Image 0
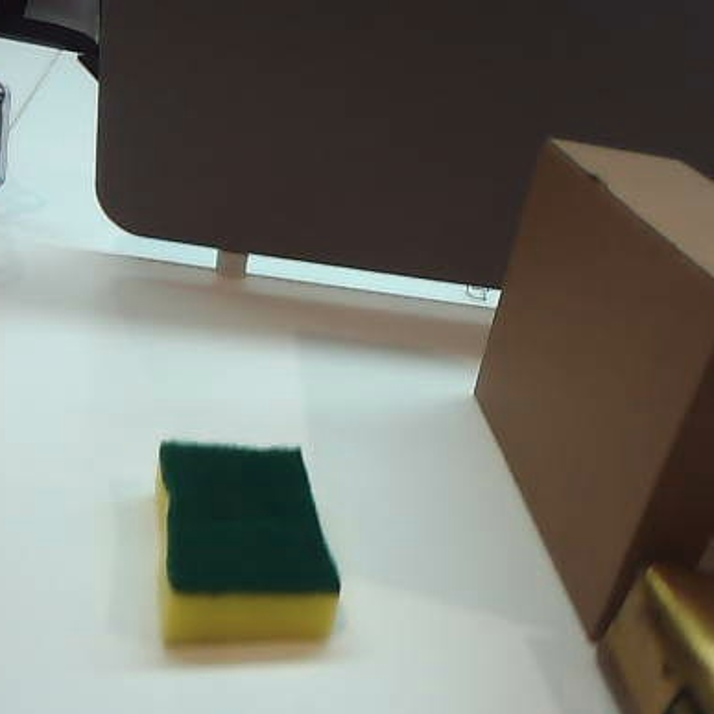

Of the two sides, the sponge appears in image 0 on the left.
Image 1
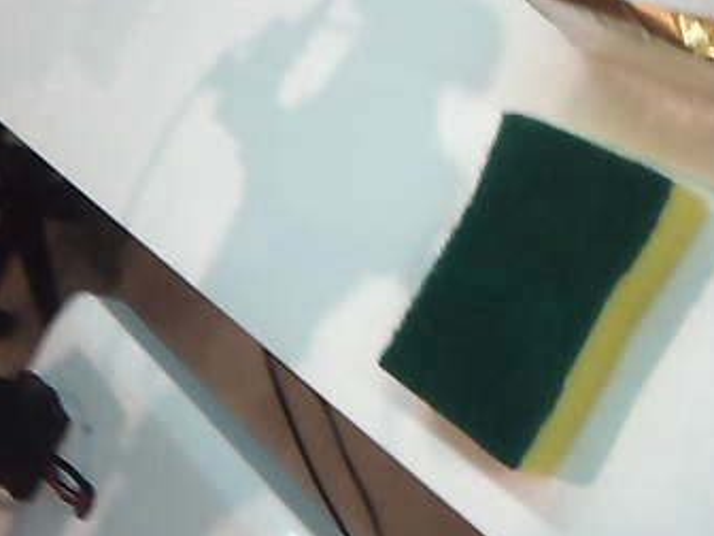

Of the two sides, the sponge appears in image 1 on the right.
